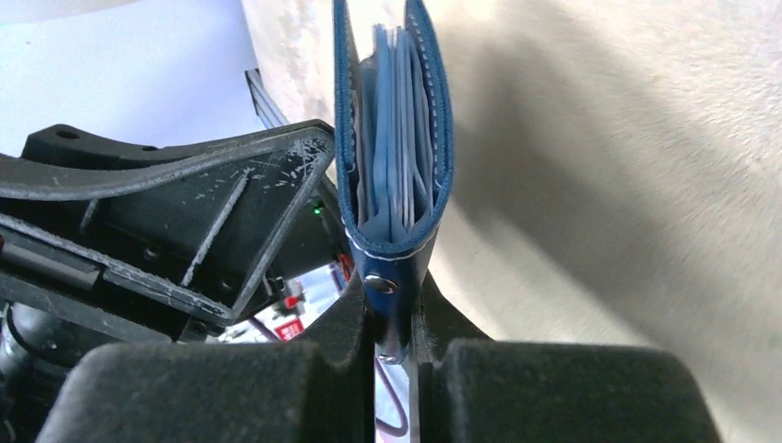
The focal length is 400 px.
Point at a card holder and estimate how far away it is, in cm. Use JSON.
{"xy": [392, 106], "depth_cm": 8.8}
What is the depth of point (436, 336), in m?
0.080
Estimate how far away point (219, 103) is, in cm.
56.4
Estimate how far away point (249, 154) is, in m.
0.147
